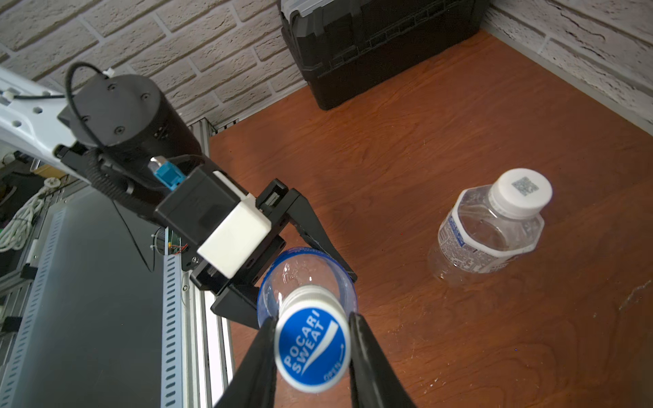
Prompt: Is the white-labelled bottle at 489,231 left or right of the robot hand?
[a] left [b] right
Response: [b] right

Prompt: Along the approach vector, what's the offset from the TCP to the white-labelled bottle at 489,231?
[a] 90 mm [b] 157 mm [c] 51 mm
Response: [a] 90 mm

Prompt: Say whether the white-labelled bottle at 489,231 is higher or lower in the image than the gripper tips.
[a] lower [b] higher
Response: [b] higher

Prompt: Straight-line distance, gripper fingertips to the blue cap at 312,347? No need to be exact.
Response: 16 mm

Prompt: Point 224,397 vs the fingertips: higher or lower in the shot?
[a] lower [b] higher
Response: [a] lower

